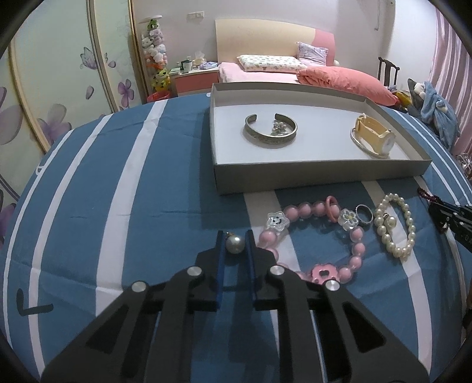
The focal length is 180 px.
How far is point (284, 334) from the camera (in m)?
0.05
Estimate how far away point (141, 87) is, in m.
1.59
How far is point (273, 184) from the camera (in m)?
0.15
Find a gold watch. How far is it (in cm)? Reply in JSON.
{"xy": [368, 129], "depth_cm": 19.2}
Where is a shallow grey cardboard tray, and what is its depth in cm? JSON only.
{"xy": [232, 177], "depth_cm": 13.9}
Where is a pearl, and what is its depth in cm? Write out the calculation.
Position in the image: (235, 242)
Edges: (235, 234), (235, 254)
Size in the image = 254 − 234 = 20 px
True size ≈ 1.4 cm
Depth = focal length × true size / size in the image = 180 × 1.4 / 20 = 12.6 cm
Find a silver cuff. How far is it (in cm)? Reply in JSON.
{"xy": [276, 138], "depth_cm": 19.5}
